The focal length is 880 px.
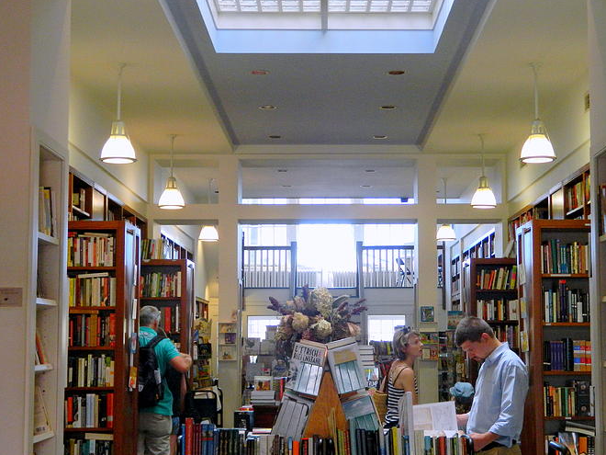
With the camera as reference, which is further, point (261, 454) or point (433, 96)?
point (433, 96)

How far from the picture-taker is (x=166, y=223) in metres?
12.0

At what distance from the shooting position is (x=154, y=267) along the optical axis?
1028 centimetres

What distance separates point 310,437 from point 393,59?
4.78 meters

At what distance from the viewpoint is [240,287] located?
11.6 m

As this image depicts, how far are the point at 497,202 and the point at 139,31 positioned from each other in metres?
6.37

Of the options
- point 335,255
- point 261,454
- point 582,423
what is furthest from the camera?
point 335,255

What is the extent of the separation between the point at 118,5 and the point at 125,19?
0.31 metres

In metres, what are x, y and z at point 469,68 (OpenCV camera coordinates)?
(1.57, -1.50, 8.28)

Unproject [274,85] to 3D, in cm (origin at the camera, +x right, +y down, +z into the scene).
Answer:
(-30, -147, 921)

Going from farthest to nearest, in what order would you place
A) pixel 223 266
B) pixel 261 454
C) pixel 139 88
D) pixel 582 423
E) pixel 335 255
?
1. pixel 335 255
2. pixel 223 266
3. pixel 139 88
4. pixel 582 423
5. pixel 261 454

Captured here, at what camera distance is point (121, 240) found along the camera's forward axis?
755cm

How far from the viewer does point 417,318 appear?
1133 centimetres

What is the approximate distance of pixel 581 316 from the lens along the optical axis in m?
7.40

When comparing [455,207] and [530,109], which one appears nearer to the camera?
[530,109]

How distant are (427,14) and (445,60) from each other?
1.58 ft

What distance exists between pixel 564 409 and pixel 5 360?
192 inches

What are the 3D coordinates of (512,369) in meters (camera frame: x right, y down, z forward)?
(1.24, 0.83, 5.15)

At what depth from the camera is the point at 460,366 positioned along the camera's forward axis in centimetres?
1038

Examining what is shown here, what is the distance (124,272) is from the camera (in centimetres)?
751

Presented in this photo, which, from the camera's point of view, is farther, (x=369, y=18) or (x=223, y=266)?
(x=223, y=266)

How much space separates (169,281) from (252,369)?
189 cm

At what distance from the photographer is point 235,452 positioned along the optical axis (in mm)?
4141
